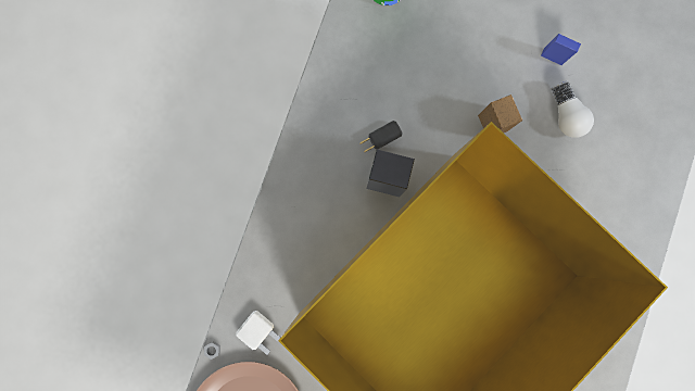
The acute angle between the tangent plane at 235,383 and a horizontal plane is 2 degrees.
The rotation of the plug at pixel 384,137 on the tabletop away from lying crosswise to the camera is 29 degrees.
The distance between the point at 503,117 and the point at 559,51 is 14 cm.
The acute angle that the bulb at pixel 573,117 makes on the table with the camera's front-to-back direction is 18 degrees.
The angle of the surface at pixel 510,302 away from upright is 90 degrees.
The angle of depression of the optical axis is 85 degrees.
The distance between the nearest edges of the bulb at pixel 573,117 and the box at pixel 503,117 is 6 cm.
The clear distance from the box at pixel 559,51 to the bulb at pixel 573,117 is 3 cm.
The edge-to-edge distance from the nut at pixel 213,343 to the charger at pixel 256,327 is 3 cm.
